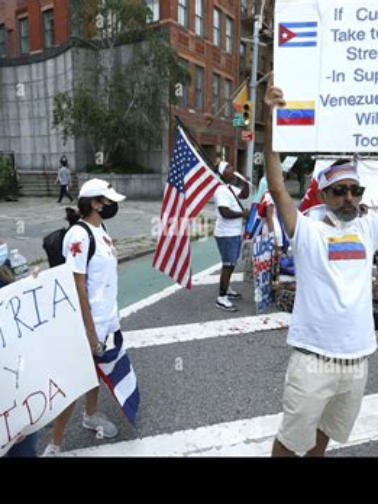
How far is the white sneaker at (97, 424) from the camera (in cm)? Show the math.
Edges: (84, 415), (113, 438)
Real size across the line of sight ≈ 27.7 cm
Apparent size = √((113 - 84)² + (438 - 415)²) = 37 px
Focal length ≈ 430 px
Depth = focal length · real size / apparent size = 430 · 27.7 / 37 = 321.9 cm
